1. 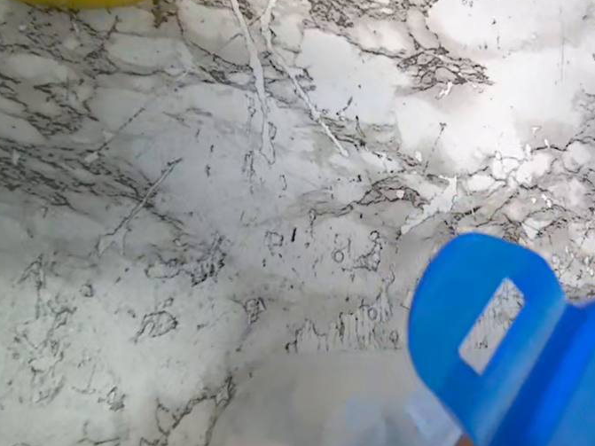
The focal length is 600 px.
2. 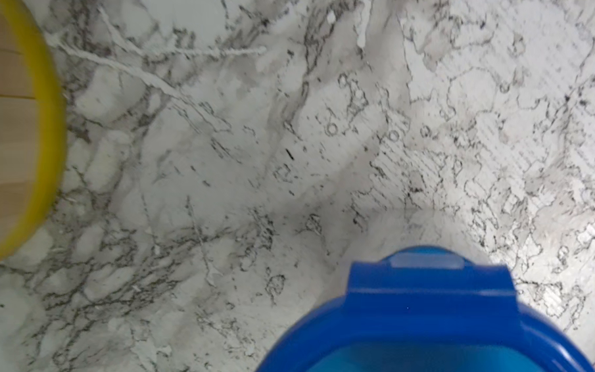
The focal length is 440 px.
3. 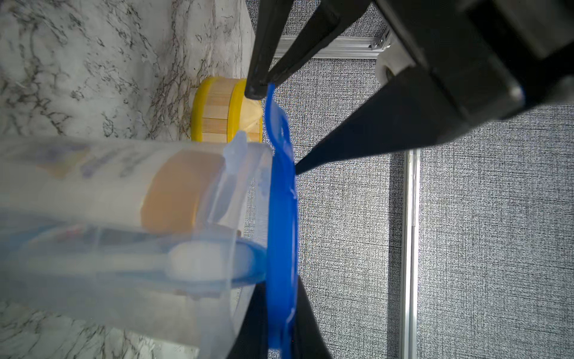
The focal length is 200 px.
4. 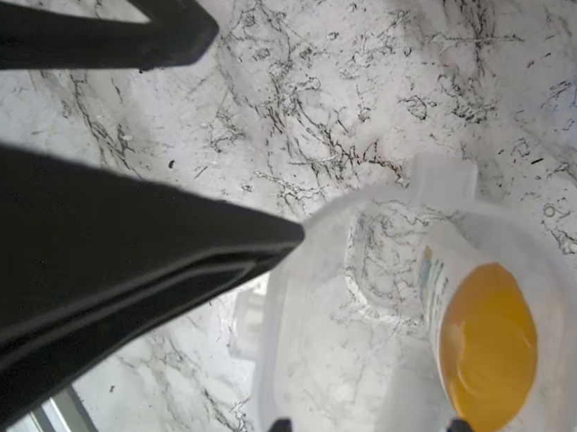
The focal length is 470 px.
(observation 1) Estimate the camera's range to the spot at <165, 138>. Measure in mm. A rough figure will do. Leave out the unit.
241
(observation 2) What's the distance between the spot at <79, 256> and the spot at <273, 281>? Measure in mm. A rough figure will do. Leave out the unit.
98
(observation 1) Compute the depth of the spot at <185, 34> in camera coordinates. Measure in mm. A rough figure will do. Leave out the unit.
249
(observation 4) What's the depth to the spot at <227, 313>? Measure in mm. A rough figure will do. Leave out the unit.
278
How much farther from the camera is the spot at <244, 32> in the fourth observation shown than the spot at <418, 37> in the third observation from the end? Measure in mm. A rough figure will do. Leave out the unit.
62
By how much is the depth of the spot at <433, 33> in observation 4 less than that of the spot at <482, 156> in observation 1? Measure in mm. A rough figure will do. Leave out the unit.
88
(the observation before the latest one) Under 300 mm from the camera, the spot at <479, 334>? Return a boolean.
False
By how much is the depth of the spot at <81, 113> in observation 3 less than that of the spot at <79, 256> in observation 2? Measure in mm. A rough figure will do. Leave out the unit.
112
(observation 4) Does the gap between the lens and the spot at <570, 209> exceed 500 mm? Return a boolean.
False
